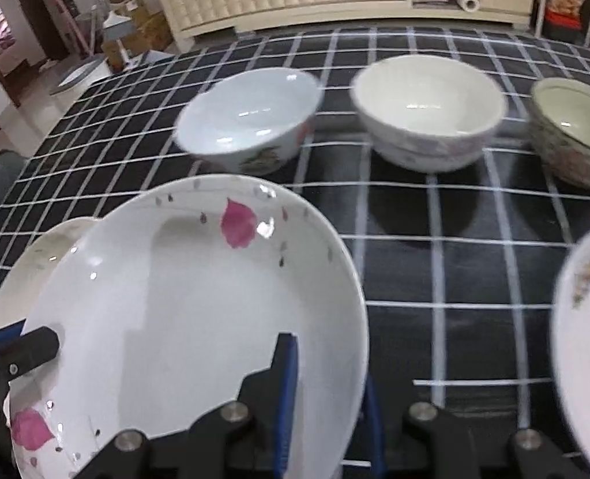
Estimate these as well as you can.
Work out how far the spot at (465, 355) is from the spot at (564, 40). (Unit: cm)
180.6 cm
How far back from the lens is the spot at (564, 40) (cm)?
110.2 cm
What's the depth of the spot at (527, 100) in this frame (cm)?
28.5 cm
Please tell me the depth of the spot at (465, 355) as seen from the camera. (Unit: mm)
173 mm
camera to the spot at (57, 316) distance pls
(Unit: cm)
15.6 cm
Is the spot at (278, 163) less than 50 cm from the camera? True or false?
true
